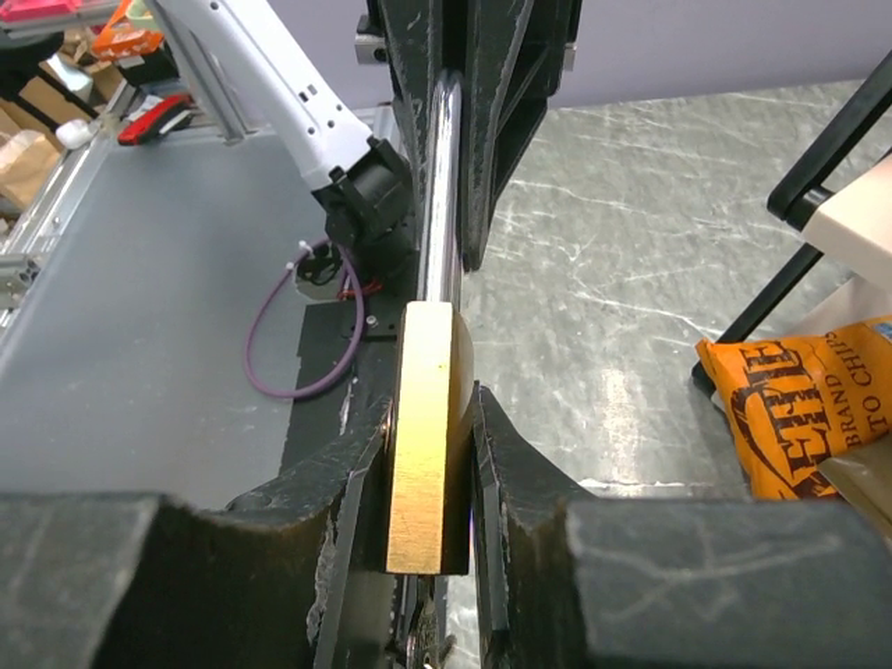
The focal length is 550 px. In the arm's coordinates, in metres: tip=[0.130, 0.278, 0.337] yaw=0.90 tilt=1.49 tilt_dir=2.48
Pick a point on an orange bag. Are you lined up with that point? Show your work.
Orange bag: pixel (806, 397)
Going straight down, the gripper lands at: (511, 601)
Gap right in the image: about 0.225 m
Gap up in the image: about 0.121 m
Image right, in the arm's axes = (cos(yaw), sin(yaw)) = (cos(0.90), sin(0.90)) = (0.622, 0.783)
Image up, in the arm's axes = (-sin(yaw), cos(yaw)) = (-0.783, 0.622)
Move = gap right * image right + gap up * image up = 0.225 * (0.622, 0.783) + 0.121 * (-0.783, 0.622) = (0.045, 0.251) m
New position = tip + move = (0.130, 0.278) + (0.045, 0.251) = (0.175, 0.529) m
Distance to move = sqrt(0.045^2 + 0.251^2) = 0.255 m
Lined up (within 0.02 m)? 0.255 >= 0.02, so no
